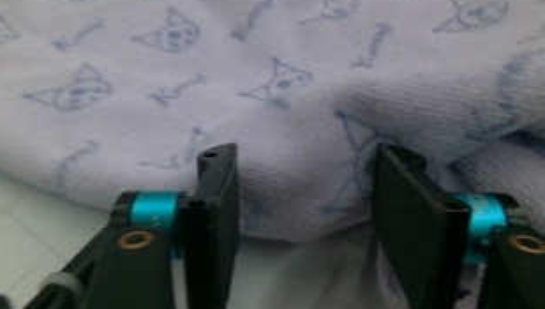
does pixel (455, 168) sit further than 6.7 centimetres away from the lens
yep

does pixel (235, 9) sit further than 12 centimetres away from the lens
yep

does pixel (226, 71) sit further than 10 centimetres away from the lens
yep

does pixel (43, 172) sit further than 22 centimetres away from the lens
nope

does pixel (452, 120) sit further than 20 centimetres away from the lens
nope

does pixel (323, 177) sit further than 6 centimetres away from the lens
yep

